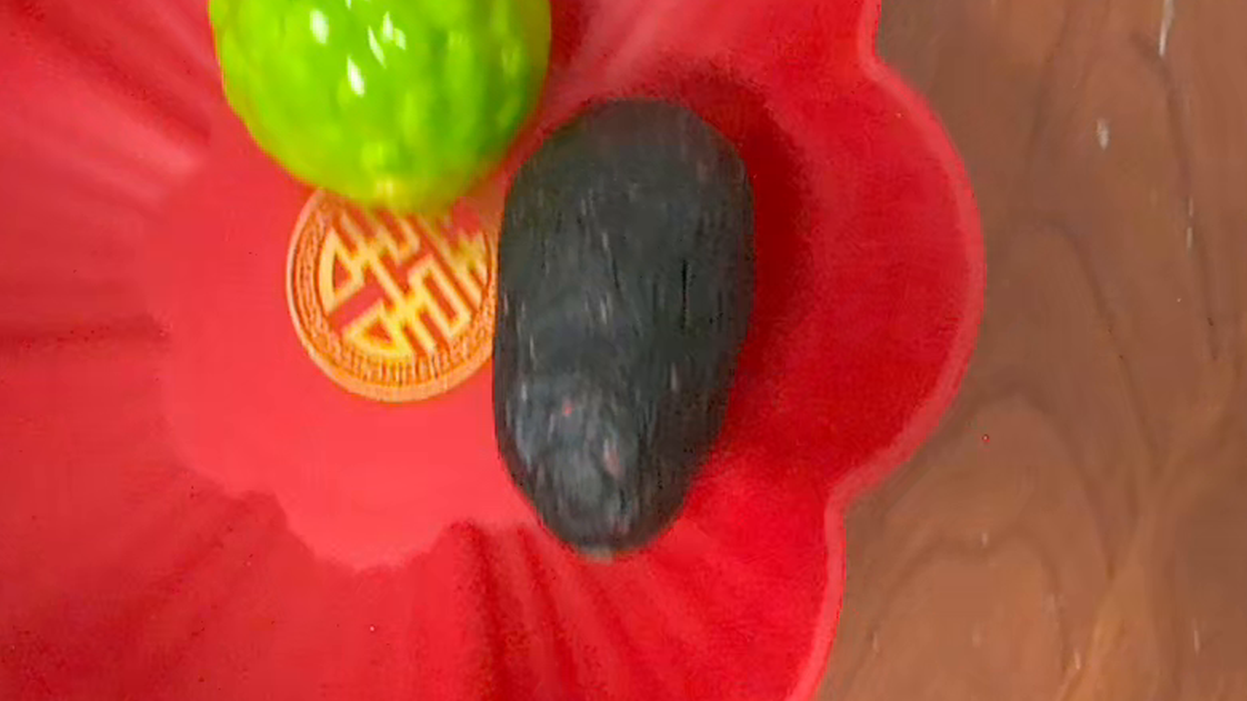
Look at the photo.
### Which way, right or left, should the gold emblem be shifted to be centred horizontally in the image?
right

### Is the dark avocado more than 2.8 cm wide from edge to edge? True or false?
true

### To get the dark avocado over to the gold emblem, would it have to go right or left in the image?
left

